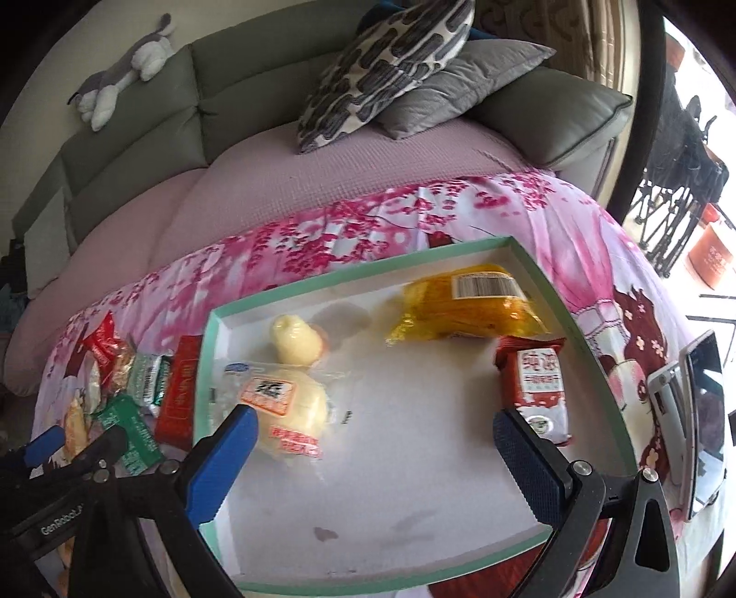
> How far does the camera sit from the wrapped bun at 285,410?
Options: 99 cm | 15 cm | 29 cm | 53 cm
15 cm
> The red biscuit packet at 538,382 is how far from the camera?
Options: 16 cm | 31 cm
16 cm
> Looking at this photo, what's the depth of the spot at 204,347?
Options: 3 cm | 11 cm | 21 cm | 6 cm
21 cm
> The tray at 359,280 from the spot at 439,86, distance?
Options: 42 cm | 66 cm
42 cm
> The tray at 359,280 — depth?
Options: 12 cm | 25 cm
25 cm
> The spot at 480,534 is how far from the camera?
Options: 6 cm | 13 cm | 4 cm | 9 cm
13 cm
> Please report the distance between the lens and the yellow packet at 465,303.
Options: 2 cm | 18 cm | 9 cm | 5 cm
18 cm
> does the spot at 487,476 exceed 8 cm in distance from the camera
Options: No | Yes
Yes
